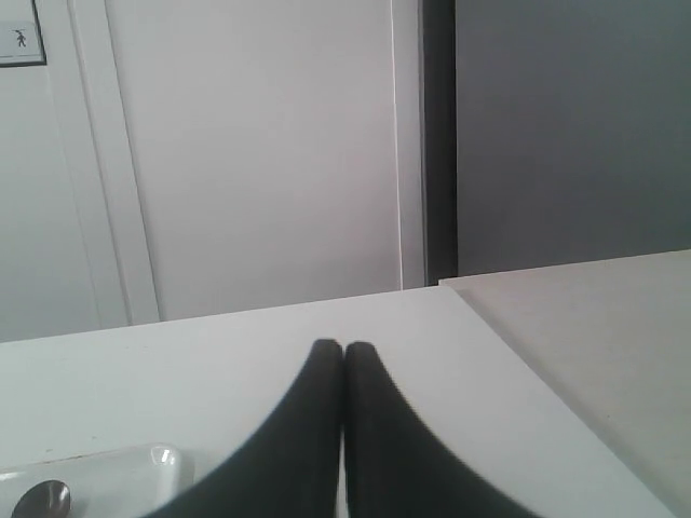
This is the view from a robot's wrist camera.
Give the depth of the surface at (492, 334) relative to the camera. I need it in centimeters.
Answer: 65.5 centimeters
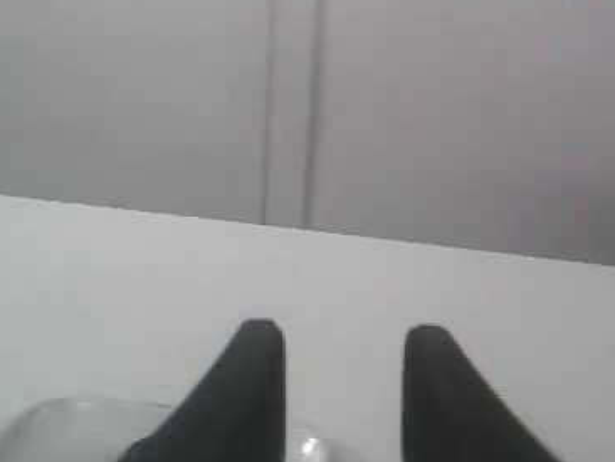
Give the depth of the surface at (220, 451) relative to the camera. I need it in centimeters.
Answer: 8.0 centimeters
